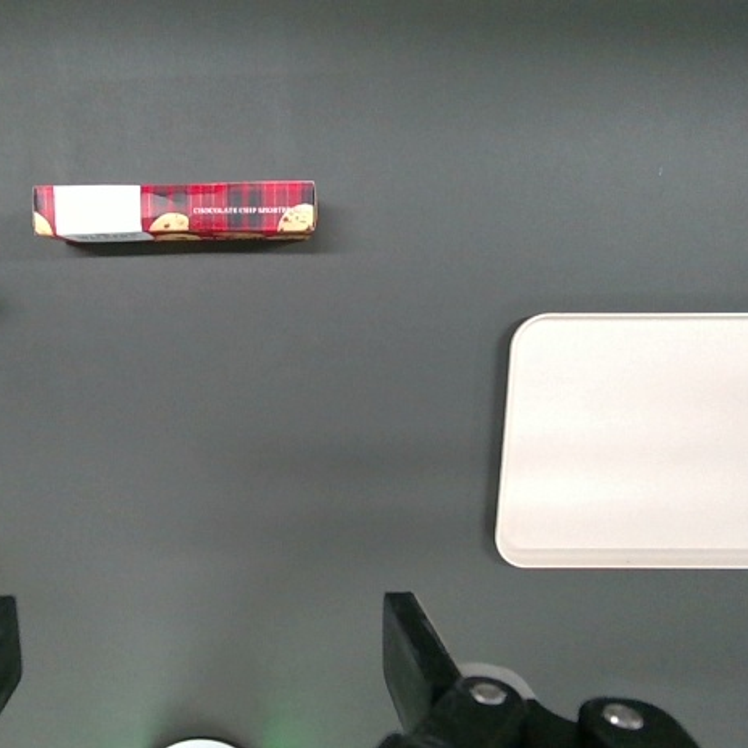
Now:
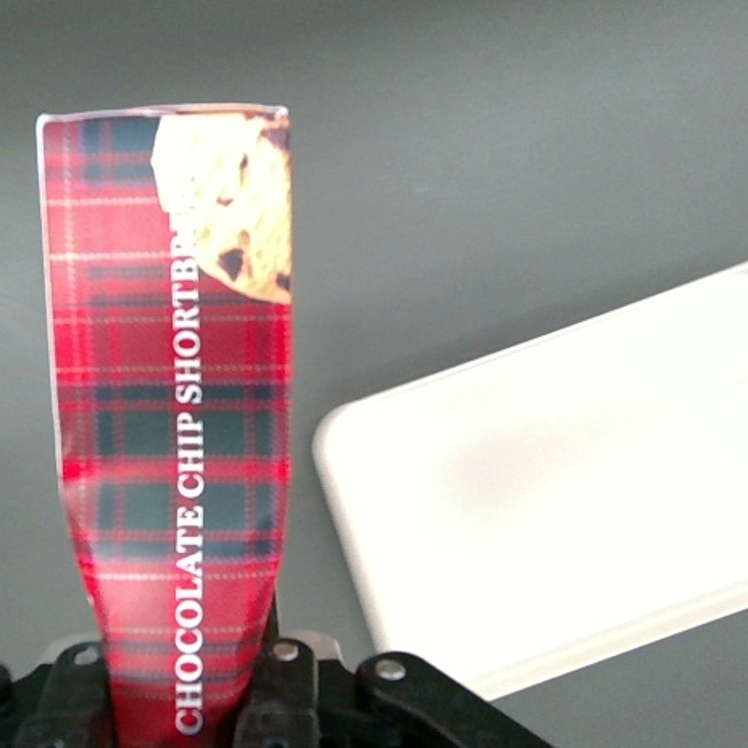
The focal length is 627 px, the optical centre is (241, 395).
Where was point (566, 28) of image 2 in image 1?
out of view
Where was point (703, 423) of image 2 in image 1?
out of view
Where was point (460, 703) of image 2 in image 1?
on the gripper
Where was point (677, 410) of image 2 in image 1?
out of view
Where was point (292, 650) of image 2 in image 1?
on the gripper
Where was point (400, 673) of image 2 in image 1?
on the gripper
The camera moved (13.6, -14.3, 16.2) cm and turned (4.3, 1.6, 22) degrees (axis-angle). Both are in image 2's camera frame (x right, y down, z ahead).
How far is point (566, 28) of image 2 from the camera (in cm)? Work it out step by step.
In image 1: out of view, so can't triangulate
Depth ≈ 43.7 cm
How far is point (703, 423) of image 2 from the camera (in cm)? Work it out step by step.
In image 1: out of view, so can't triangulate
Depth ≈ 45.7 cm
